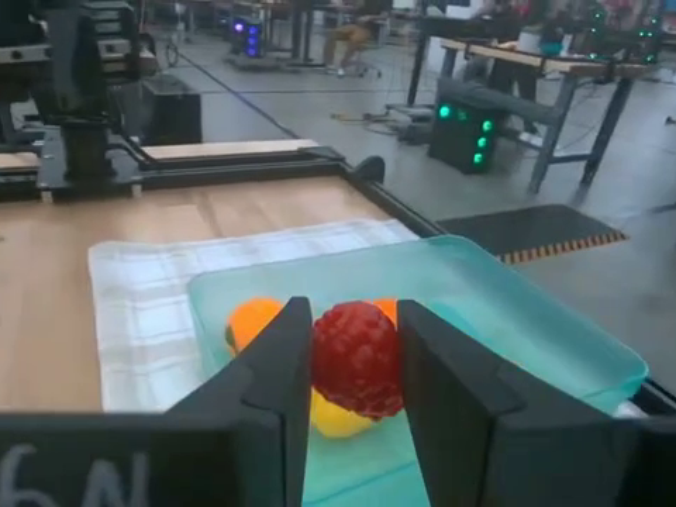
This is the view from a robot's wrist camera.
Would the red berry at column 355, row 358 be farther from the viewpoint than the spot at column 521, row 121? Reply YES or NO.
NO
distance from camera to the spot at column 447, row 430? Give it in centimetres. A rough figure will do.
~7 cm
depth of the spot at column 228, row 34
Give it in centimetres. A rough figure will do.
~512 cm
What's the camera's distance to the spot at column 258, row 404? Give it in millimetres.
~60 mm
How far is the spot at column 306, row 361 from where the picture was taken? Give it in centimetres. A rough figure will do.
~8 cm
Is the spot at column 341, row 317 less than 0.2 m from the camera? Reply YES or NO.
YES
